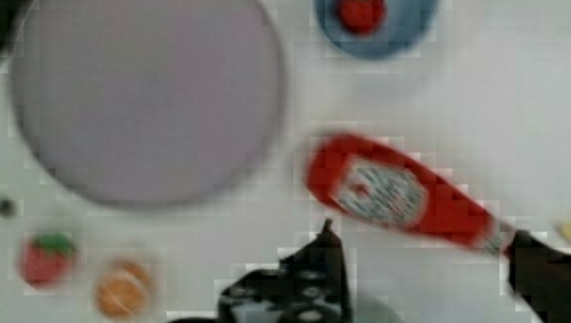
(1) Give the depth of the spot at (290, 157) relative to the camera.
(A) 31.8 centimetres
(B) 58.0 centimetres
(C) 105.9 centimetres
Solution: (B) 58.0 centimetres
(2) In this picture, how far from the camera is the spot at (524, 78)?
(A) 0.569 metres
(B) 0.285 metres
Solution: (A) 0.569 metres
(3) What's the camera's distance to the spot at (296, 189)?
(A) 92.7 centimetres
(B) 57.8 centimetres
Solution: (B) 57.8 centimetres
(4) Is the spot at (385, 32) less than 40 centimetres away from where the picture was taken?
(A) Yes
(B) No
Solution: (B) No
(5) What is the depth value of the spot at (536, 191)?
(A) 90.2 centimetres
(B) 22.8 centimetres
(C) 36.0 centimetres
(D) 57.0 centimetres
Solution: (D) 57.0 centimetres
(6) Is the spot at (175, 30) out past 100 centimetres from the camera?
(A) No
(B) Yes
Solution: (A) No
